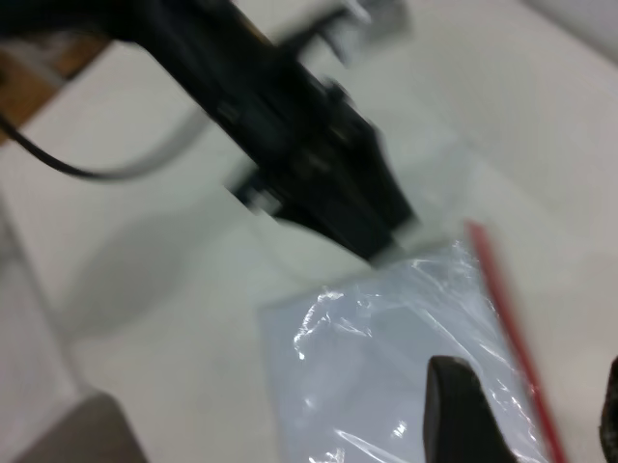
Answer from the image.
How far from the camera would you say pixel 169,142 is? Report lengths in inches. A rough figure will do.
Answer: 28in
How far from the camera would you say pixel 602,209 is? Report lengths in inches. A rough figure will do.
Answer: 20in
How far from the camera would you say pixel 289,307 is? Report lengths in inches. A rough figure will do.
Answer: 23in
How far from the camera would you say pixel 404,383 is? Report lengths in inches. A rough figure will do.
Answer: 20in
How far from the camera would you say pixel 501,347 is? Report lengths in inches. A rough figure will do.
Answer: 19in
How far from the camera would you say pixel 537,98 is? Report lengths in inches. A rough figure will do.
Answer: 22in
